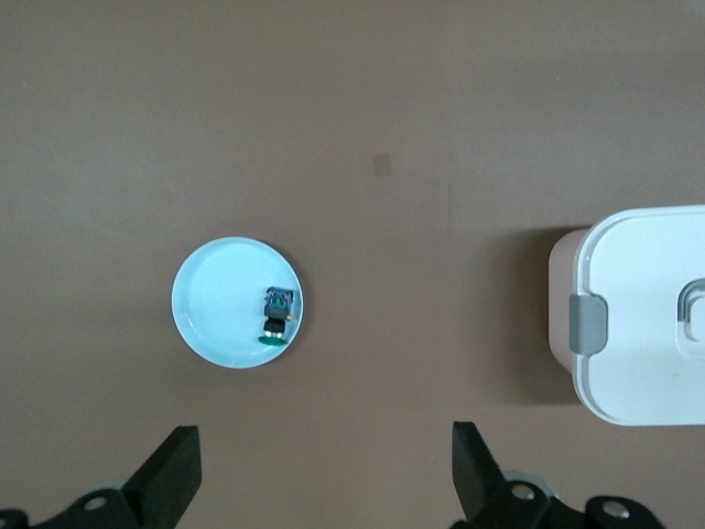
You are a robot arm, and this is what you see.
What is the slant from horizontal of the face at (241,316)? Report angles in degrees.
1
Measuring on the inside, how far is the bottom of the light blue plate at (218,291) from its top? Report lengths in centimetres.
1.5
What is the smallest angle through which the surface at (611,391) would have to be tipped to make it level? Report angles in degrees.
4
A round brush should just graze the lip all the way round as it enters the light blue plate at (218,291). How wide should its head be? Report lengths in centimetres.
17.4
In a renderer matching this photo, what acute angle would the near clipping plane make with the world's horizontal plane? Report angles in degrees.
5
